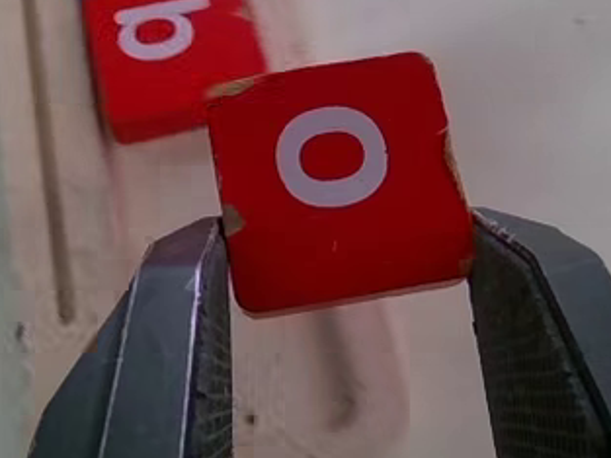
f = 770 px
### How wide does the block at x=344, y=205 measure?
~30 millimeters

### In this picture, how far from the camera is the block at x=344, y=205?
~98 millimeters

